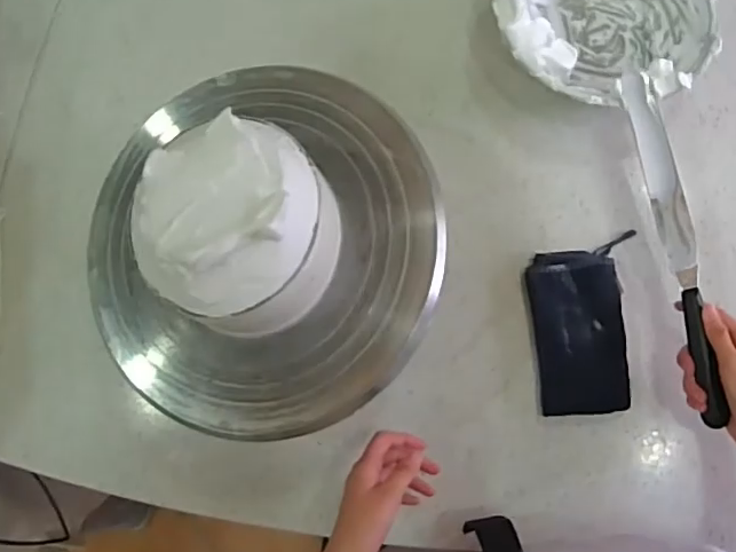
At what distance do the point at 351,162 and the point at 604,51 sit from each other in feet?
1.07

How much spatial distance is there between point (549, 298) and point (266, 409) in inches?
10.60

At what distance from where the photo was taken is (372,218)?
0.54 meters

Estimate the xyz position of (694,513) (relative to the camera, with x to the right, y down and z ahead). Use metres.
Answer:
(0.288, 0.228, 0.575)

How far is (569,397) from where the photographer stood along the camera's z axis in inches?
23.43

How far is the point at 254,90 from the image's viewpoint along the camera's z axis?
0.58 meters

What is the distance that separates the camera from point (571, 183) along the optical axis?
0.65 metres

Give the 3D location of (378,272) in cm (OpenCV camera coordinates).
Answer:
(0.8, -0.3, 52.7)

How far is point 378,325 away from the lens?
0.52 meters

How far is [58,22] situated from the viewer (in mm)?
816

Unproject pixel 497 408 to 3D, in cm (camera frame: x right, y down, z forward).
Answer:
(11.5, 12.2, 62.7)

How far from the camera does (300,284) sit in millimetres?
491

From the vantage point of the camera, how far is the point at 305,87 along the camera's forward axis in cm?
56.9

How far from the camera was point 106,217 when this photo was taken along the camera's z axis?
1.892 ft
